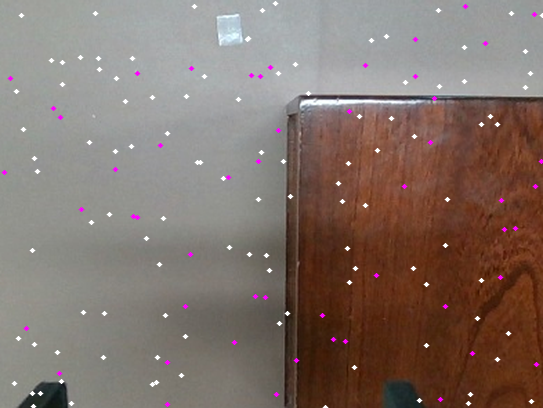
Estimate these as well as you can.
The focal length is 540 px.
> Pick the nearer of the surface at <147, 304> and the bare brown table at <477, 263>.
the bare brown table at <477, 263>
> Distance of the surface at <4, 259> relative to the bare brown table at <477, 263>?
47.7 cm
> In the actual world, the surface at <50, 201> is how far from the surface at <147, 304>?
15.2 cm
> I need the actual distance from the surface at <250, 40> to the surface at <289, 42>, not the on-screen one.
4.0 cm
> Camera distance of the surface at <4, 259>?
57.3 cm
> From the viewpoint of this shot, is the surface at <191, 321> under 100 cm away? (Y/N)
Y
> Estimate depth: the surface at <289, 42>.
54.8 cm
